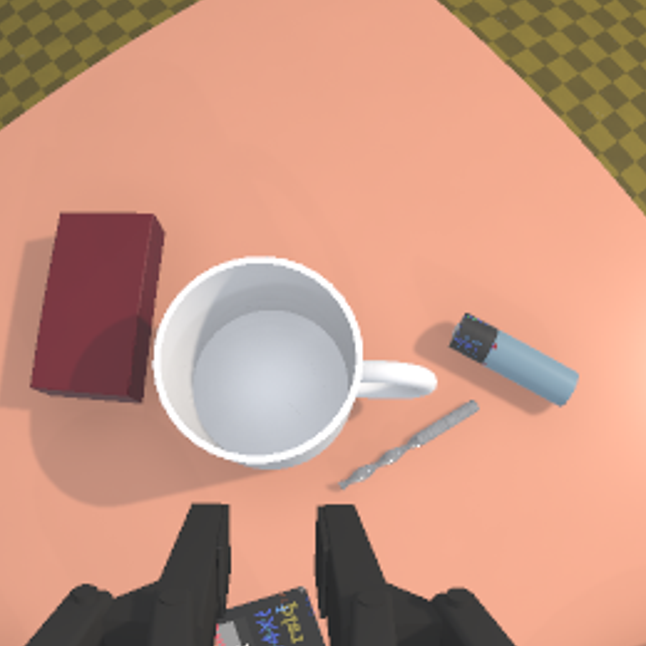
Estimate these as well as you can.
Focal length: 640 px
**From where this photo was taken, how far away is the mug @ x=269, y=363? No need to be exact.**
About 13 in.

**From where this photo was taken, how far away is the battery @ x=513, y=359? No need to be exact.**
About 13 in.

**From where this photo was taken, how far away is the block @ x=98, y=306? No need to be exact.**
About 13 in.

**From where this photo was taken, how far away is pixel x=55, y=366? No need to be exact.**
About 12 in.

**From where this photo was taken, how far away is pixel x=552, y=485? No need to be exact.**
About 13 in.

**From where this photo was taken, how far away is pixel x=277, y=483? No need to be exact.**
About 13 in.

